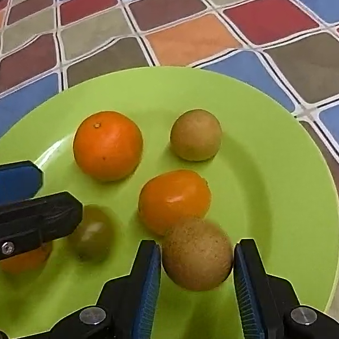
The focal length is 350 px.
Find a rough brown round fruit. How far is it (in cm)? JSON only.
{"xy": [198, 253], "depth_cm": 11.2}
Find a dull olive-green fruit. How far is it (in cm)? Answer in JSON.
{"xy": [93, 233], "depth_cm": 16.0}
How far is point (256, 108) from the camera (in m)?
0.200
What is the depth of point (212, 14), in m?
0.305
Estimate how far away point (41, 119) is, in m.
0.223
